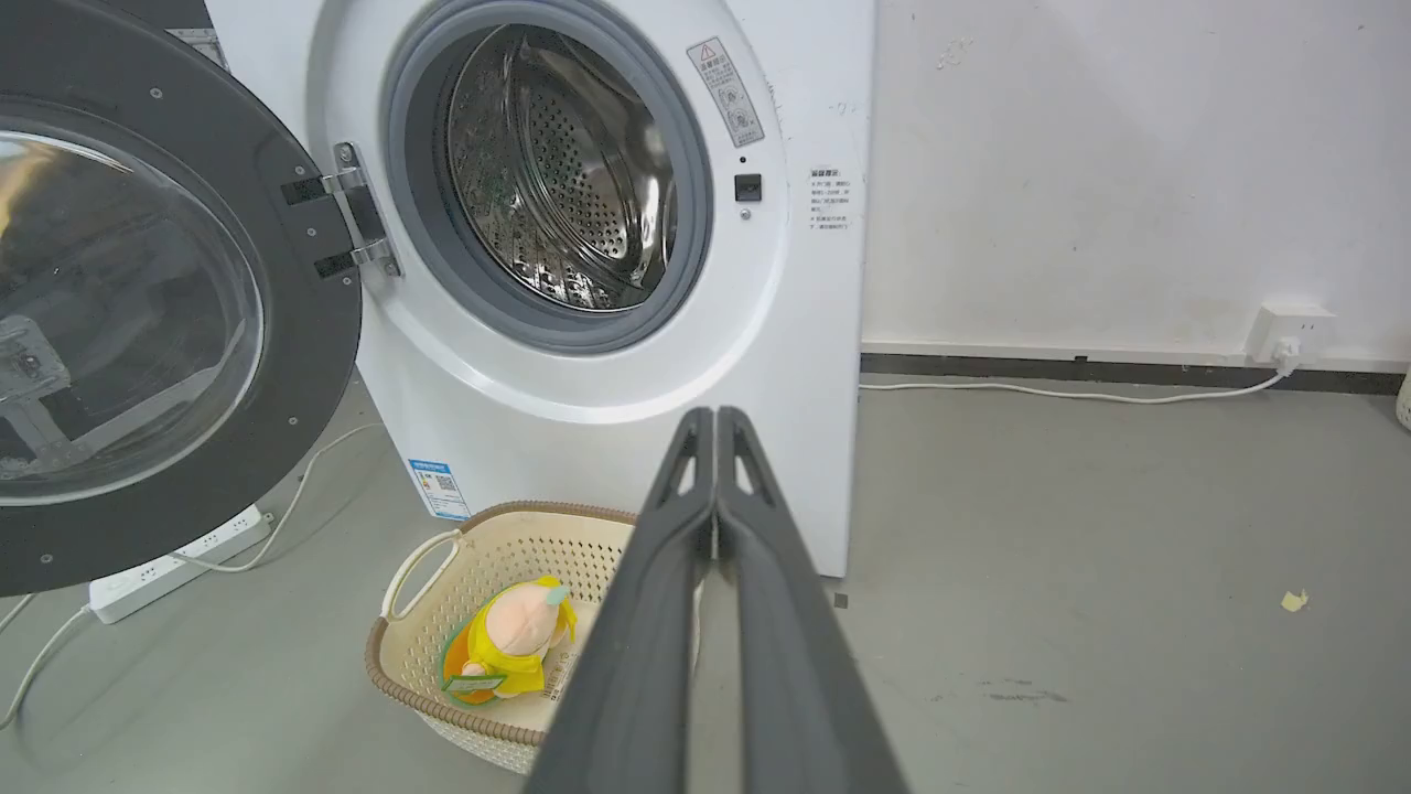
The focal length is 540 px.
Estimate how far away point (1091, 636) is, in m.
0.584
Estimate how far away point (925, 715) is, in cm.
53.8
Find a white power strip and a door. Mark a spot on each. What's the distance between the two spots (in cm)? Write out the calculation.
White power strip: at (176, 570), depth ≈ 79.2 cm
Door: at (143, 321), depth ≈ 41.3 cm
Difference across the image ≈ 48.6 cm
Depth difference = 79.2 - 41.3 = 37.9 cm
Distance = sqrt(difference across the image^2 + depth difference^2) = sqrt(48.6^2 + 37.9^2) = 61.6 cm
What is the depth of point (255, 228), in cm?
47.0
